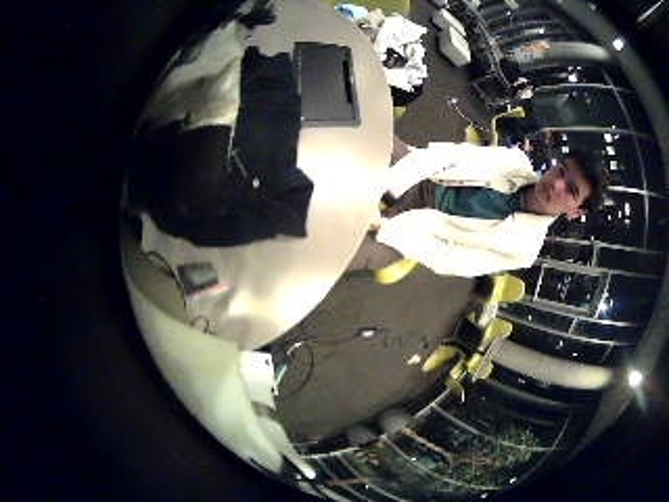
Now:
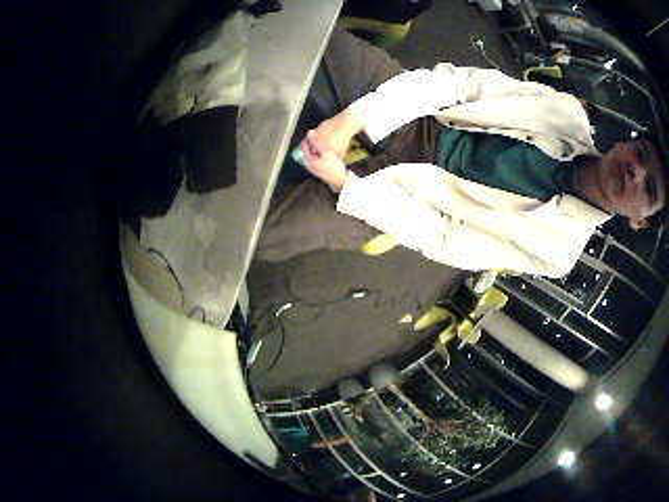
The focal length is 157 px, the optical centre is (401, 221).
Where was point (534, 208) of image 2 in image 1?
[499, 224]
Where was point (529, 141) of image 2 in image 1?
[489, 186]
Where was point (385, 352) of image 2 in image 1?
[395, 396]
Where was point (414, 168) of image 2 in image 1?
[420, 212]
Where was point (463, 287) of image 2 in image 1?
[466, 322]
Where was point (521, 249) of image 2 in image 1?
[496, 252]
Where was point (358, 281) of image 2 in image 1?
[367, 320]
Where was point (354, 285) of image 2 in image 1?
[363, 324]
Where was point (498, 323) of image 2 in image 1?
[508, 351]
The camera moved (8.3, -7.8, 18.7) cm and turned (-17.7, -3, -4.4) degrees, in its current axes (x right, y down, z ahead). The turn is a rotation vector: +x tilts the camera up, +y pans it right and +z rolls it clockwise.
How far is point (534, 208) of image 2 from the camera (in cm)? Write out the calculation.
In image 1: (499, 224)
Lens distortion: too large to triangulate
Depth by eye: about 25.7 cm
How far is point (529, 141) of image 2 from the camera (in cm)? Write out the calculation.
In image 1: (489, 186)
Lens distortion: too large to triangulate
Depth by eye: about 23.8 cm
